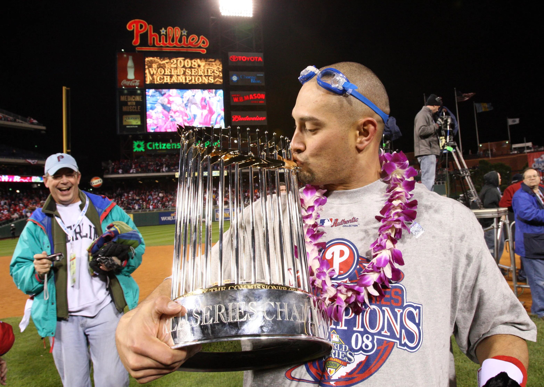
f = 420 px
Width across the world series trophy seen at [243, 254], please. Tell me briefly. -> Close to 0.32 m.
Which of the baseball glove seen at [110, 257] or the world series trophy seen at [243, 254] is the shorter distance from the camera? Tell me briefly. -> The world series trophy, I think.
From the image, estimate how long the world series trophy seen at [243, 254] really is. Tell me briefly. -> Best guess, 0.58 m.
